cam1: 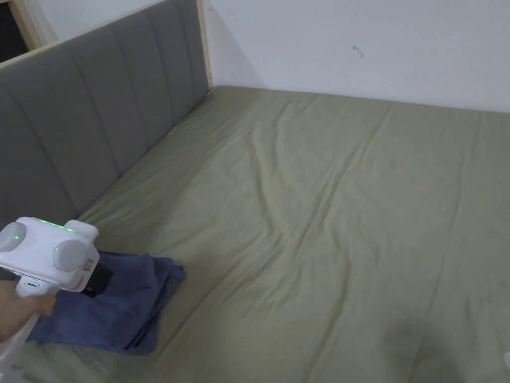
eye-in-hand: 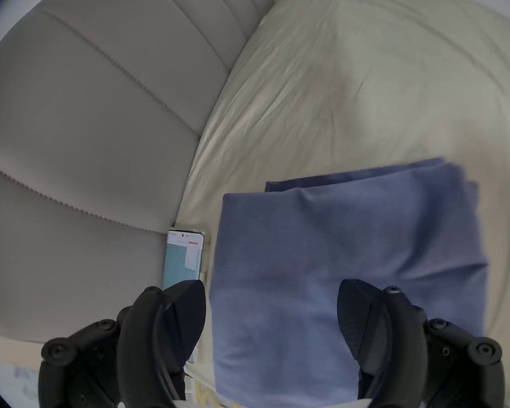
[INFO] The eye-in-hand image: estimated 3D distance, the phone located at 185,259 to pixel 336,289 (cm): 17.1
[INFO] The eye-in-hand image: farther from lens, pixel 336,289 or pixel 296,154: pixel 296,154
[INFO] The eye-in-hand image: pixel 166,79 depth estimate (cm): 21.9
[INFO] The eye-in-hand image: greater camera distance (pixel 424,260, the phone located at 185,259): phone located at 185,259
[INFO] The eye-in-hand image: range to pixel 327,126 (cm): 19.1
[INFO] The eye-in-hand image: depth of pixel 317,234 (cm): 16.4
